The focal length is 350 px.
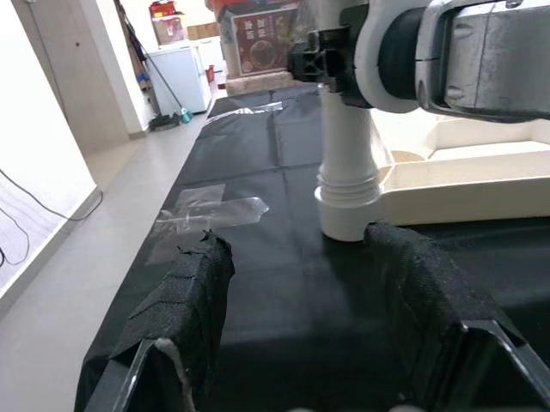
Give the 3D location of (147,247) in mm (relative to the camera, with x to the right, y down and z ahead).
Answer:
(-130, 40, 339)

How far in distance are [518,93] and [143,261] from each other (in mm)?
301

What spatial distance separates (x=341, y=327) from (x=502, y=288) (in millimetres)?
107

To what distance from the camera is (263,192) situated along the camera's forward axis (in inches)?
15.90

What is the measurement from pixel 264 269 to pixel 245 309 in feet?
0.141

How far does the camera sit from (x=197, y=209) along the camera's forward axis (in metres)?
0.392

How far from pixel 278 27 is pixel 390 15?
3.797ft

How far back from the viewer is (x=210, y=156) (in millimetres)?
547

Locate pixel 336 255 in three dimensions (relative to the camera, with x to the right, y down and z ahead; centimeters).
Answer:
(4.5, 4.0, 28.4)

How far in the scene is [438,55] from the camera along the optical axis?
0.154 meters

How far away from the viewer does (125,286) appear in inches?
11.45

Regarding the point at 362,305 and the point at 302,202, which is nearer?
the point at 362,305

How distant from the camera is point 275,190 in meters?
0.406

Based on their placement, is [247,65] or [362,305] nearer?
[362,305]

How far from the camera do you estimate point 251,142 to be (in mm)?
576

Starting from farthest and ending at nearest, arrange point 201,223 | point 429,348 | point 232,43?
point 232,43, point 201,223, point 429,348

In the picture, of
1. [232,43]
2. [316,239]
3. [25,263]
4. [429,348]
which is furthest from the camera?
[25,263]

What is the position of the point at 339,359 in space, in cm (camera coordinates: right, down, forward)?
(3.6, 9.4, 21.4)

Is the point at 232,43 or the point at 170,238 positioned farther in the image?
the point at 232,43

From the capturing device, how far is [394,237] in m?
0.089

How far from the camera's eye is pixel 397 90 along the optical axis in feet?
0.605

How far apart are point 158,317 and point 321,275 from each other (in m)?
0.210
